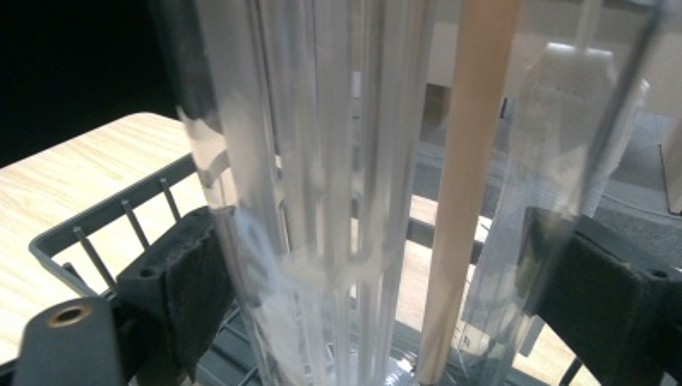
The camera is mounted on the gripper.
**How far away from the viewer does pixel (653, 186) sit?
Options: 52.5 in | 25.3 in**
52.5 in

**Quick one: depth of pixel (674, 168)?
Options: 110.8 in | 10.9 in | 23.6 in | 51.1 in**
51.1 in

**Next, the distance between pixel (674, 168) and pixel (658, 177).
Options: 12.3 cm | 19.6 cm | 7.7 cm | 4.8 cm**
7.7 cm

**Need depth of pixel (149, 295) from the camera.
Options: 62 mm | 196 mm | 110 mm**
62 mm

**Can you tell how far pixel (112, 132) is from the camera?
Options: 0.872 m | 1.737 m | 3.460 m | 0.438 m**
0.438 m

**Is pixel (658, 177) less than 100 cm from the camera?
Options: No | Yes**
No

